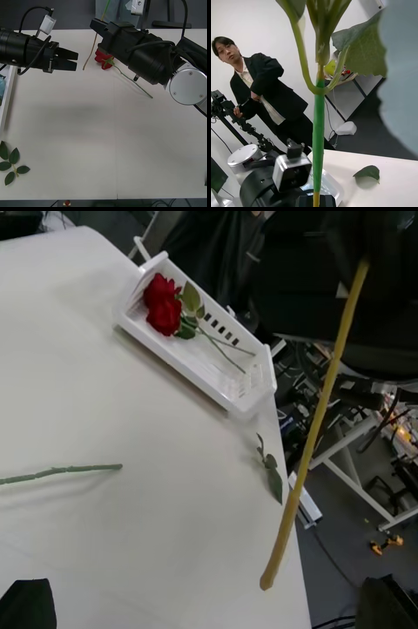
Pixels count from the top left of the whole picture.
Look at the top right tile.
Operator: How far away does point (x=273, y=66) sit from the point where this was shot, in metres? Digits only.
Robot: 1.185
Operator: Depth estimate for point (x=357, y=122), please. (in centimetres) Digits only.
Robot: 247.8
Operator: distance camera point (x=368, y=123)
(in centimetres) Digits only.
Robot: 226.9
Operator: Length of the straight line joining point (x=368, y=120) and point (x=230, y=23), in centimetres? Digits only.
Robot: 206.9
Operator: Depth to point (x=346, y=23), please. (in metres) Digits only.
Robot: 2.873
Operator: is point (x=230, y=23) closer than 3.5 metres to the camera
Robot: yes
